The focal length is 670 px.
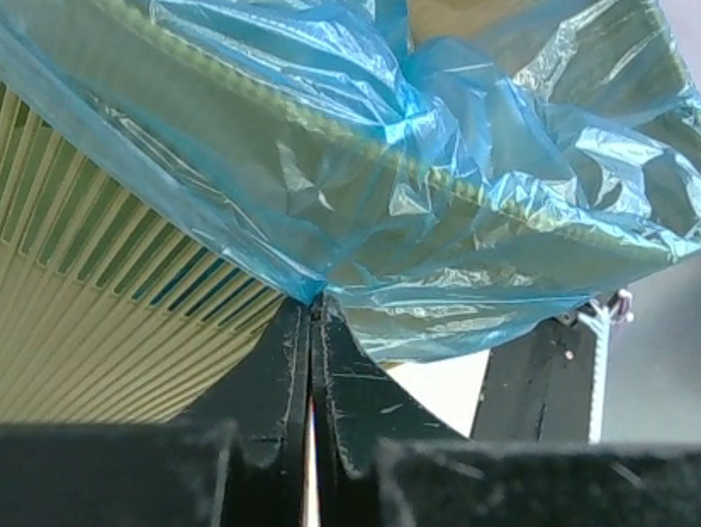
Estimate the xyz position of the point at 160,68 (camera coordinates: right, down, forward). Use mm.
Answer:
(-32, -32, 107)

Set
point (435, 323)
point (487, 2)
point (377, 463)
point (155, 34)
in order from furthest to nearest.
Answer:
1. point (487, 2)
2. point (435, 323)
3. point (155, 34)
4. point (377, 463)

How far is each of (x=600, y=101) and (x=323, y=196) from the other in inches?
6.53

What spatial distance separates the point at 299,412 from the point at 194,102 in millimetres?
56

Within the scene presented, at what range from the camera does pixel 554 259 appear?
0.156m

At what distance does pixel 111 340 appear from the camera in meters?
0.211

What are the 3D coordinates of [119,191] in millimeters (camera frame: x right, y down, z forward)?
(-54, -17, 152)

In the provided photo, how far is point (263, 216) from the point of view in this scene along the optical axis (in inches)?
4.98

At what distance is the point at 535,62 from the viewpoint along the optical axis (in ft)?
0.878

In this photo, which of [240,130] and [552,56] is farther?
[552,56]

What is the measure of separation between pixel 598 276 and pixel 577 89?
4.54 inches

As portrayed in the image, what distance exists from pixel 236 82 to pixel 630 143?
0.137m

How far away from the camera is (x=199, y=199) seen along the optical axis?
0.125m

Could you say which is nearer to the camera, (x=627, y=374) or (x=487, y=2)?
(x=487, y=2)

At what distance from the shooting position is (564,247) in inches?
6.01

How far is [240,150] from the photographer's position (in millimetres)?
116

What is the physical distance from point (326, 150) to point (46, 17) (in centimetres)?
5.3

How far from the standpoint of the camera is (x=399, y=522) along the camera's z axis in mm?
33

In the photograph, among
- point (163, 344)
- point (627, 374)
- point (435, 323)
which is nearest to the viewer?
point (435, 323)

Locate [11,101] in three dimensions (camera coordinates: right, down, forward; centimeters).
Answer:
(-7.7, -3.6, 14.3)

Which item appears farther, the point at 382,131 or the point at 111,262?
the point at 111,262

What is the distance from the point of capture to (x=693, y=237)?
181 millimetres

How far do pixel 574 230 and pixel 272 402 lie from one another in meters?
0.090
